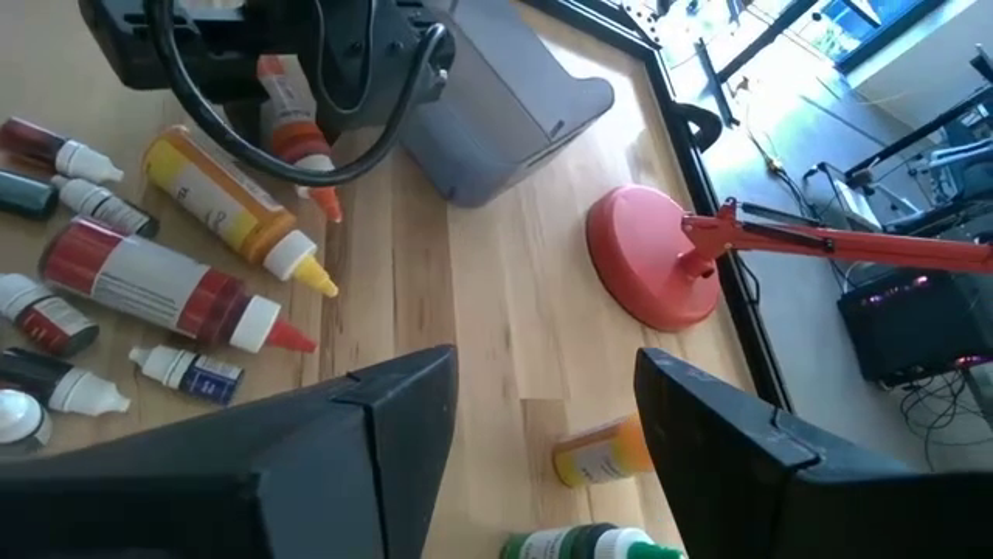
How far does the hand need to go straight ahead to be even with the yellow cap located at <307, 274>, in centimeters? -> 16.6cm.
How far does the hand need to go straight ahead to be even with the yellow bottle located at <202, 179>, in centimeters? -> 16.8cm.
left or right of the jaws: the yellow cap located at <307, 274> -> Left.
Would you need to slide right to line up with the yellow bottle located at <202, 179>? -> No.
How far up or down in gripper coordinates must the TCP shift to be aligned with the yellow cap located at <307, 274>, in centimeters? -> Down by 3.9cm.
